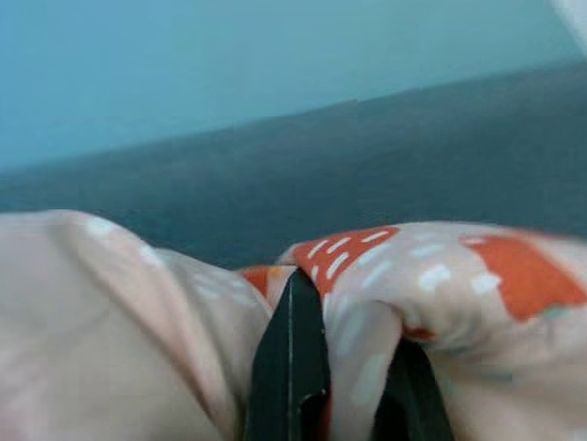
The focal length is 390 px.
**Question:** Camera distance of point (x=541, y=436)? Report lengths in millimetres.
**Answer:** 77

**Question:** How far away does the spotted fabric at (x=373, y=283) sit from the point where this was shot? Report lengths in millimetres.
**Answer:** 70

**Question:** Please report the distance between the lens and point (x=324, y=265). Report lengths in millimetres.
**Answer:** 85

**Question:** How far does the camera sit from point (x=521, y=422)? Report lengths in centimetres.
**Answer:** 7.7

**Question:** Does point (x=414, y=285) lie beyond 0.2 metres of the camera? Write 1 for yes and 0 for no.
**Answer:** 0

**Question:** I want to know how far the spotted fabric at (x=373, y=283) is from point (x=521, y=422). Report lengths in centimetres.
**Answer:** 4.2

